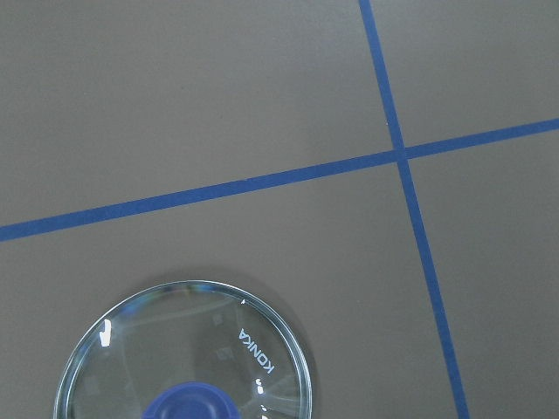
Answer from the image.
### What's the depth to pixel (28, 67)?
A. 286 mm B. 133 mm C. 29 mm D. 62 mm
A. 286 mm

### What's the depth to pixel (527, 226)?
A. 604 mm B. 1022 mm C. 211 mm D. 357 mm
D. 357 mm

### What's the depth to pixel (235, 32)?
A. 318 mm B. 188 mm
A. 318 mm

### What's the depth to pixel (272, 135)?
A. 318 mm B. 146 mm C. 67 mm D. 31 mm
A. 318 mm

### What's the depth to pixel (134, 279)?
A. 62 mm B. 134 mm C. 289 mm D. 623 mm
C. 289 mm

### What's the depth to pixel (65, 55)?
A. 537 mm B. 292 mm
B. 292 mm

